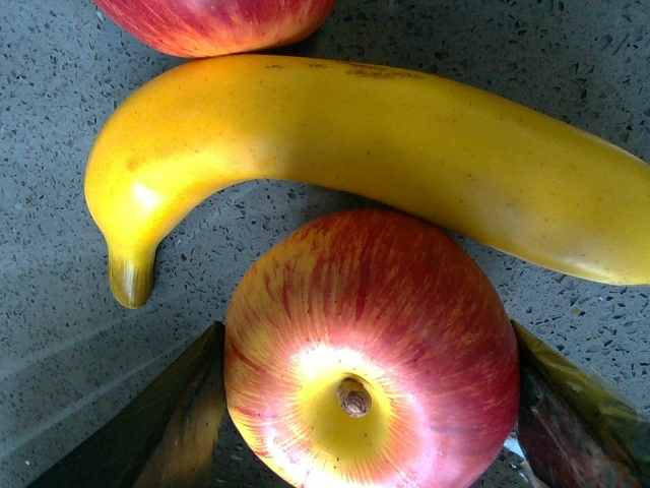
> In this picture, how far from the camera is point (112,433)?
about 6.4 centimeters
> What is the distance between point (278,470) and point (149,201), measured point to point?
about 8.7 centimeters
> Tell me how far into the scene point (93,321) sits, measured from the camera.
about 18.9 centimeters
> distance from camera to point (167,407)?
about 6.9 centimeters
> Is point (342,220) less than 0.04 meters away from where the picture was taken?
no
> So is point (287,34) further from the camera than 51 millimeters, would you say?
yes
